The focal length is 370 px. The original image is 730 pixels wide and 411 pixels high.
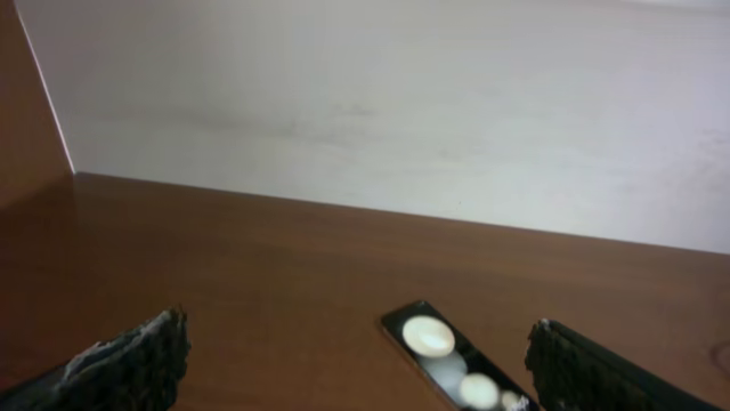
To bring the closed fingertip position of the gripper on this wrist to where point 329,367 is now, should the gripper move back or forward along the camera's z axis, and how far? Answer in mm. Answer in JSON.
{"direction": "forward", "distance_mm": 265}

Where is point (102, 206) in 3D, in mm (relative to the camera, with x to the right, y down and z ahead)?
(-417, 0, 580)

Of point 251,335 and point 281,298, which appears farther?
point 281,298

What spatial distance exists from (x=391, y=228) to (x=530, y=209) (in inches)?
9.62

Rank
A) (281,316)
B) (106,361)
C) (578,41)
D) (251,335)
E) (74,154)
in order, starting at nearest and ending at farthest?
(106,361)
(251,335)
(281,316)
(578,41)
(74,154)

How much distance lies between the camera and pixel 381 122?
589 millimetres

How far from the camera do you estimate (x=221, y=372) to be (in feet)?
1.122

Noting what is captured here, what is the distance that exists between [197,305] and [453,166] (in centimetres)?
42.5

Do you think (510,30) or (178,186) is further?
(178,186)

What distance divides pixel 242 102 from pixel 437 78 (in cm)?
30.7

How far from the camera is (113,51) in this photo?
0.568 meters

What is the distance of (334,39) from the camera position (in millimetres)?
539

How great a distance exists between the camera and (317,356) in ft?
1.213

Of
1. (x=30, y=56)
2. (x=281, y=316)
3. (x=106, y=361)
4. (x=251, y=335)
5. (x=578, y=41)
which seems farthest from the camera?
(x=30, y=56)

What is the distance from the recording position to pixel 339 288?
0.465 metres

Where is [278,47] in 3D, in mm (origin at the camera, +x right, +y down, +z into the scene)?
(-130, -236, 549)

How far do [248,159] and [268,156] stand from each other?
0.036m

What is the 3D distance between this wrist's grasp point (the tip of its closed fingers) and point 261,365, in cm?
30.2

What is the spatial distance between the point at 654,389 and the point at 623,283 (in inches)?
23.00

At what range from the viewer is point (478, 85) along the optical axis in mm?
554

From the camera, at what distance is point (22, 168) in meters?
0.574

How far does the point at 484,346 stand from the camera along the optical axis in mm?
405

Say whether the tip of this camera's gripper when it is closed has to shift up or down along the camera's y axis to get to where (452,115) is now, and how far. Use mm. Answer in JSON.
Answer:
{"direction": "up", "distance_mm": 174}

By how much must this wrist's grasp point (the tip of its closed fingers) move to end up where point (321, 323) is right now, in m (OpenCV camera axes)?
(-0.049, 0.096, 0.314)

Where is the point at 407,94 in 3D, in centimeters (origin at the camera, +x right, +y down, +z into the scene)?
(6.4, -17.1, 56.7)

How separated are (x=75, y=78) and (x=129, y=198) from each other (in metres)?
0.208

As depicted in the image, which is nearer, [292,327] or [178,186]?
[292,327]
